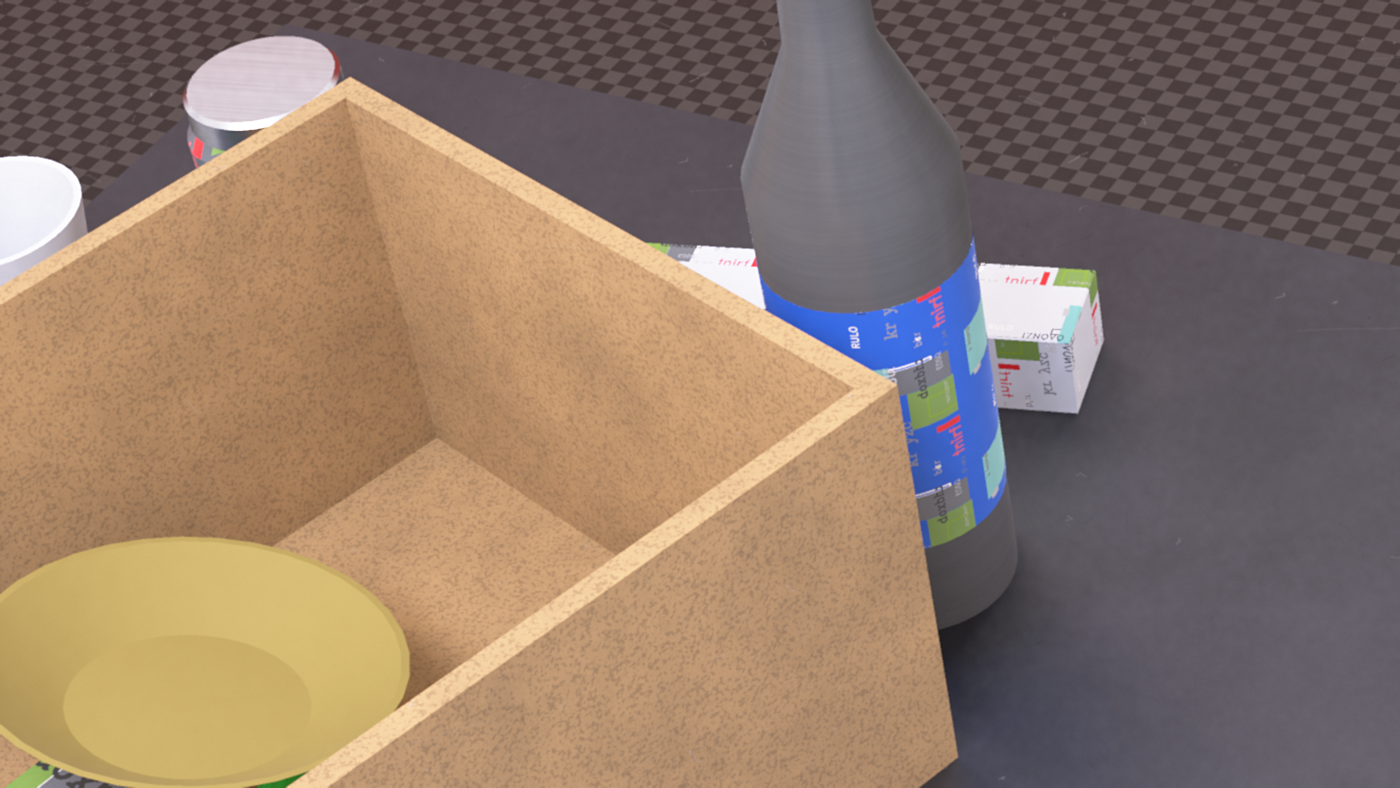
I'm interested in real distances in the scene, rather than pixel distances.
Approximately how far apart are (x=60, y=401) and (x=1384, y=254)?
1.39 meters

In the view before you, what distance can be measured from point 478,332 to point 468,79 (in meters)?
0.32

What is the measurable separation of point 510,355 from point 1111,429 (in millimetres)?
235

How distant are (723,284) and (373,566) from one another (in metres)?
0.18

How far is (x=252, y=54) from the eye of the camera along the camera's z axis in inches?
57.75

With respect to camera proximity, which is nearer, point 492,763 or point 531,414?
point 492,763

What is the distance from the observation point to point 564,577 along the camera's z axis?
136.7 centimetres

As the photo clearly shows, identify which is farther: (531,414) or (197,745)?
(531,414)

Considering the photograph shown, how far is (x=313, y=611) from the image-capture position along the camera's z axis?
129.7 cm

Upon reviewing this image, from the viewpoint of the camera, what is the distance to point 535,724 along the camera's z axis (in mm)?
1106

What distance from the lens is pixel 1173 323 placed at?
1431 millimetres

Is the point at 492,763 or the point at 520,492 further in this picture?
the point at 520,492

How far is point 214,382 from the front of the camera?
4.447 feet

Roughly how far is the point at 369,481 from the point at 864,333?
28.2cm

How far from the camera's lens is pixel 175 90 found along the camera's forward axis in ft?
9.56

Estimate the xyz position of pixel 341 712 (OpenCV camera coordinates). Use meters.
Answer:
(-0.125, 0.111, 1.254)

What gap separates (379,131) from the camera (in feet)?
4.38

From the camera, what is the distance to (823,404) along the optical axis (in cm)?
118.2

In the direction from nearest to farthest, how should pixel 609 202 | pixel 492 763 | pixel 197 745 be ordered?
1. pixel 492 763
2. pixel 197 745
3. pixel 609 202

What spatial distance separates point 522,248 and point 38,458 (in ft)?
0.64

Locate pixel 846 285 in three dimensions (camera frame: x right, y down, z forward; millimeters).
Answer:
(50, -37, 1216)

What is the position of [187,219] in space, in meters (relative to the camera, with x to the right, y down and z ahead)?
(-0.188, -0.064, 1.315)

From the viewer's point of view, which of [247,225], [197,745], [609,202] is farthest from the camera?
[609,202]
